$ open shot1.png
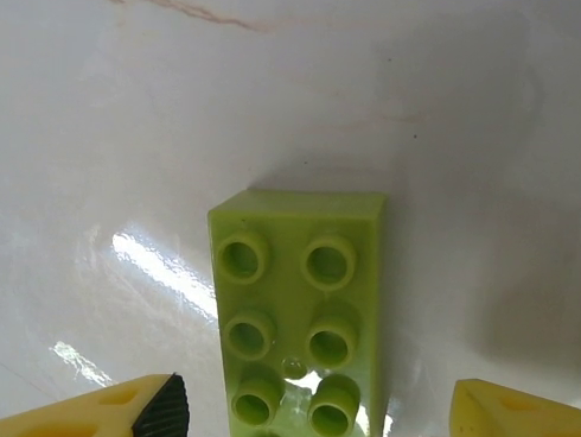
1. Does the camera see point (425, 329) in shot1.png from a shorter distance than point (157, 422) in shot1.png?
no
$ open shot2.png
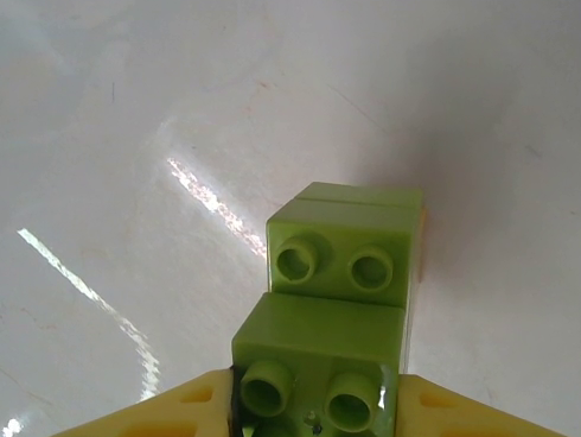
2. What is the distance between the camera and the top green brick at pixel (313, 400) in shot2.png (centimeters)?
8.7
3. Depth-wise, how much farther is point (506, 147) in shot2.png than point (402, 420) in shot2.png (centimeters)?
8.2
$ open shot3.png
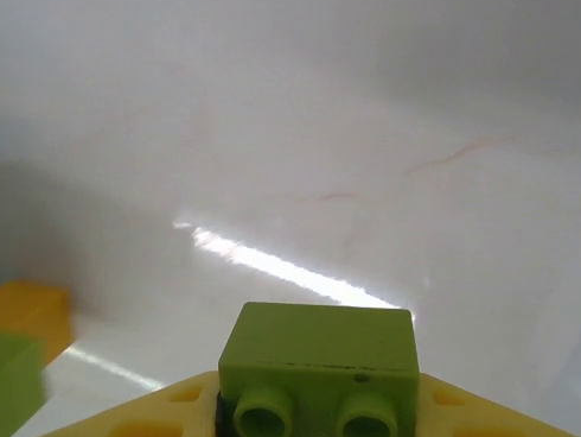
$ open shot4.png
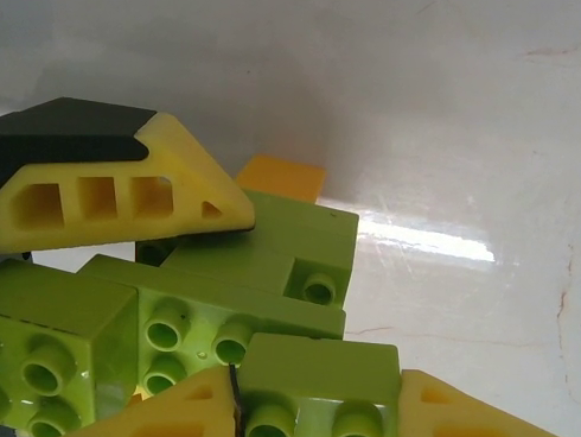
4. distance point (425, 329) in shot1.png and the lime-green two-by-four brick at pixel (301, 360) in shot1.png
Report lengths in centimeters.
3.0
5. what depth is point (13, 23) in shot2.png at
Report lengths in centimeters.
19.6
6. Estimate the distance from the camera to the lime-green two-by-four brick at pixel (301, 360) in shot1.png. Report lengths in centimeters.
9.0
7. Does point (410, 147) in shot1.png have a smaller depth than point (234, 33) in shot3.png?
yes
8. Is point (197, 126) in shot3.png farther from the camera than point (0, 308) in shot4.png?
yes
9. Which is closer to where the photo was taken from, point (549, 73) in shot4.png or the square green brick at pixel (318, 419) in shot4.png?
square green brick at pixel (318, 419) in shot4.png
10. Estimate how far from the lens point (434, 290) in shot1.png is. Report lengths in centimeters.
9.9
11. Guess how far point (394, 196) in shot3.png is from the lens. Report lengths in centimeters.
17.7
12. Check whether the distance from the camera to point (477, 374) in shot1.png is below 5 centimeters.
no
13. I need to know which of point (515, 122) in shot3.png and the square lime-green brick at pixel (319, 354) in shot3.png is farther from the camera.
point (515, 122) in shot3.png
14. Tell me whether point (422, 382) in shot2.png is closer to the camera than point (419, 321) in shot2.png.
yes
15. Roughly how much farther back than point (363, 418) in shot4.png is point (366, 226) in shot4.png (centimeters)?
12.6
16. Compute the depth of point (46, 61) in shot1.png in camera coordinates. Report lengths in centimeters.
11.0
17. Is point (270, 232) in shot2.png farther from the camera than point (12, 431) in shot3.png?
no
